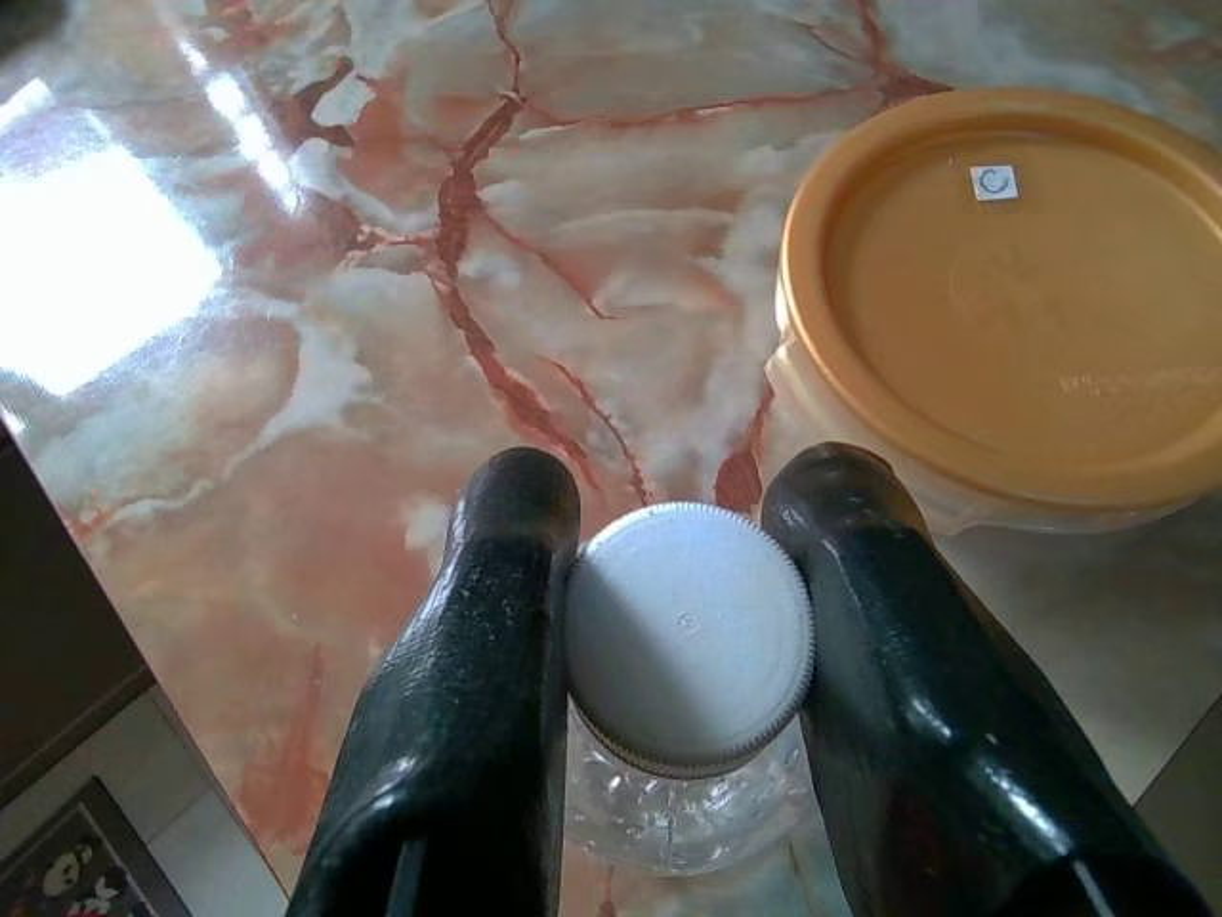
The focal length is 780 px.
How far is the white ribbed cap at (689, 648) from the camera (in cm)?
8.3
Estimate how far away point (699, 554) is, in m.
0.09
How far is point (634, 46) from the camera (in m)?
0.33
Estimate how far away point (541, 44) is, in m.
0.33
